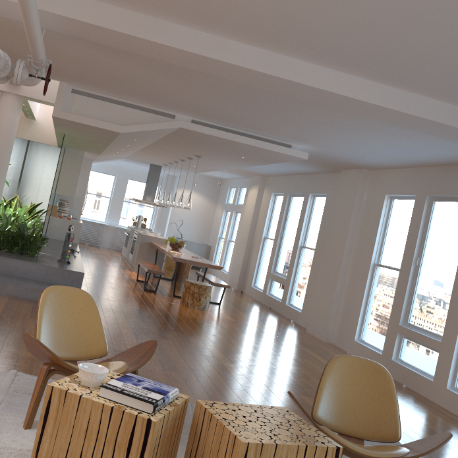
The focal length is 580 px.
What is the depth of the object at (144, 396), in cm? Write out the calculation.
Edges: (106, 383), (168, 403)
True size ≈ 31.5 cm
Apparent size = √((168 − 106)² + (403 − 383)²) = 65 px
Distance from the camera = focal length × true size ÷ apparent size = 580 × 31.5 ÷ 65 = 281.1 cm
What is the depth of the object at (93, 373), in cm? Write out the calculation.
Edges: (78, 372), (108, 372)
True size ≈ 14.6 cm
Apparent size = 108 − 78 = 30 px
Distance from the camera = focal length × true size ÷ apparent size = 580 × 14.6 ÷ 30 = 282.3 cm
